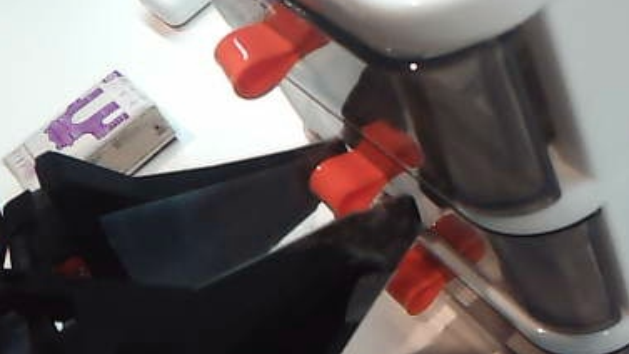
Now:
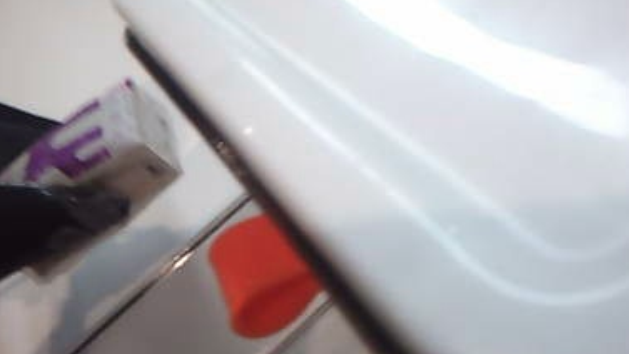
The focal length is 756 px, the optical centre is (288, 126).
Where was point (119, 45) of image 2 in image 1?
[43, 17]
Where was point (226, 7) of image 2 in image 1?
out of view
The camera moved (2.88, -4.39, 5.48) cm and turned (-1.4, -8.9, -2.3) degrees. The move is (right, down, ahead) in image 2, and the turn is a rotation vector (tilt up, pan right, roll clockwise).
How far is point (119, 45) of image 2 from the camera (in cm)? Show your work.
Same point in image 1: (43, 17)
Lens distortion: small
Corrected for the turn = (43, 17) rotated by (1.4, 8.9, 2.3) degrees = (172, -5)
Disparity in x = 172 − 119 = 53 px
Pixels from centre = 172 − 288 = -116 px
Depth = (focal length × move right − pixels from centre × move ahead) / disparity = (756 × 2.88 − (-116) × 5.48) / 53 = (2177.28 − (-635.68)) / 53 = 2812.96 / 53 = 53.1 cm
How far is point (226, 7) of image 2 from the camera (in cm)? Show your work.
Same point in image 1: out of view, so can't triangulate
Depth ≈ 11.9 cm
